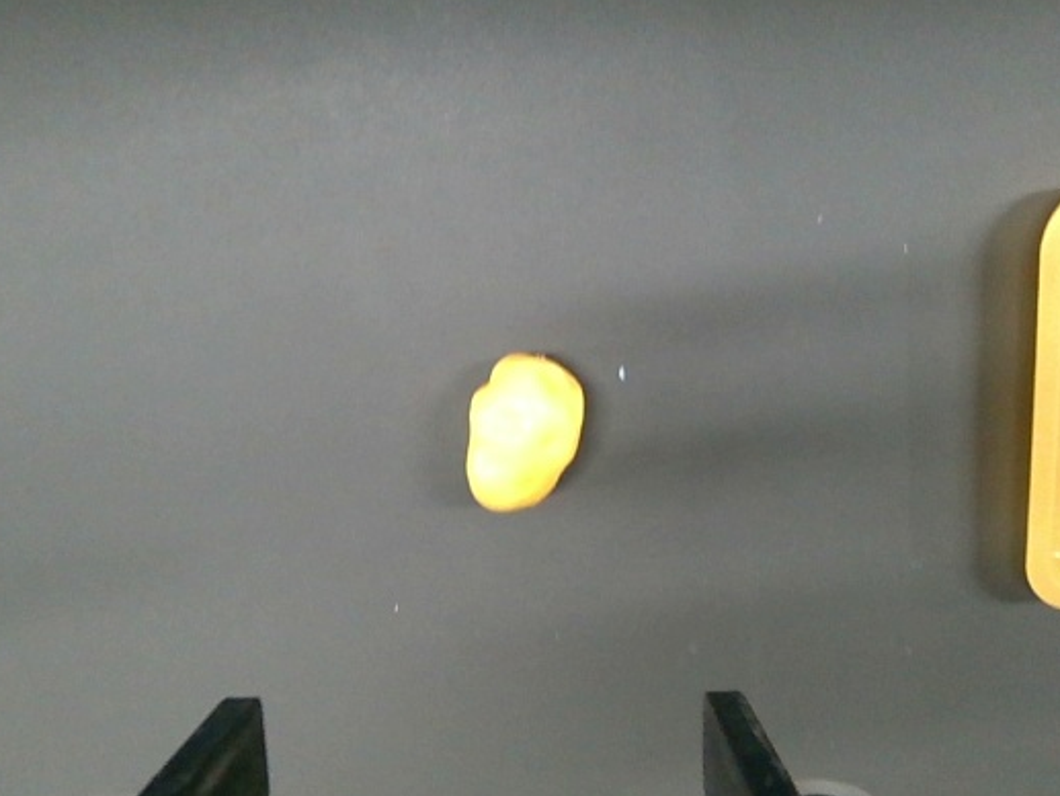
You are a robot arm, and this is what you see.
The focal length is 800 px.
Width across the potato at pixel <523, 433>, please.
Answer: Roughly 6.6 cm.
